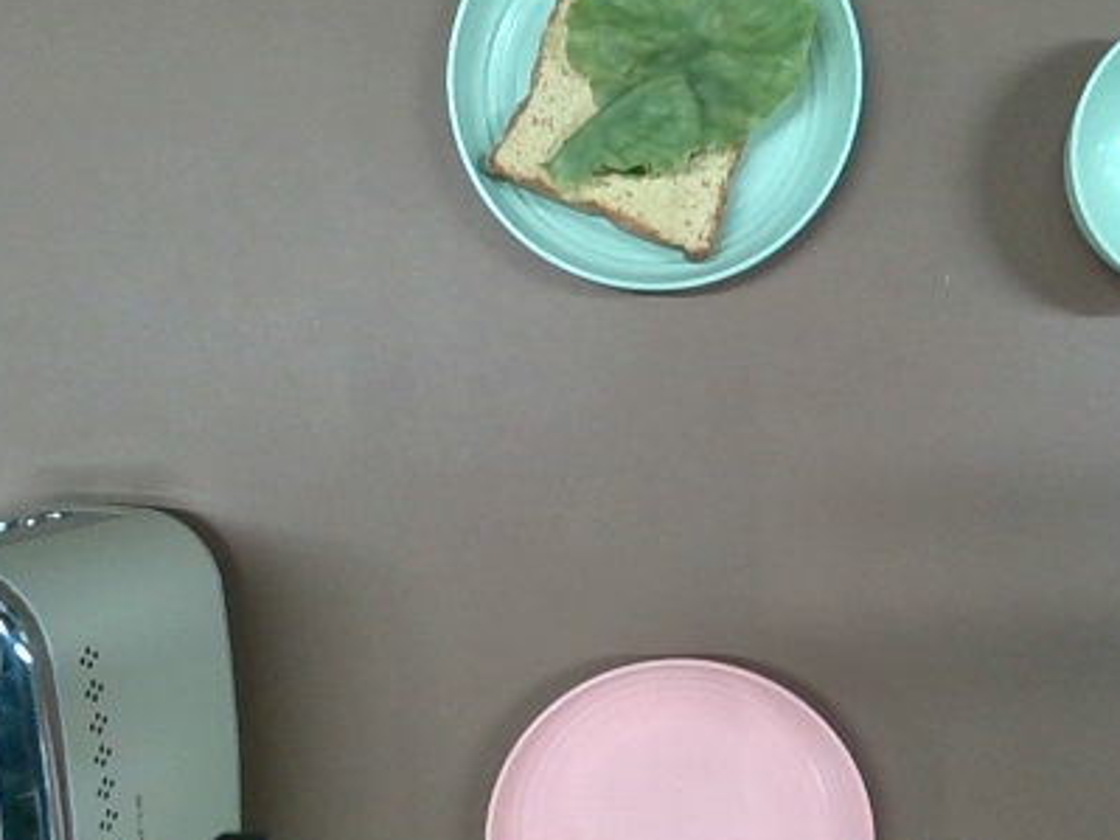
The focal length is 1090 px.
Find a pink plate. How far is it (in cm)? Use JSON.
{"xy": [680, 816], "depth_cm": 57.0}
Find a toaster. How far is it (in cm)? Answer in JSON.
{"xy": [7, 681], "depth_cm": 39.0}
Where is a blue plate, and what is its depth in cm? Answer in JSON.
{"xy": [792, 161], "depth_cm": 53.2}
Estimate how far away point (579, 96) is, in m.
0.516
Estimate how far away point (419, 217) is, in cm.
54.9
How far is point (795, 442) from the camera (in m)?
0.556
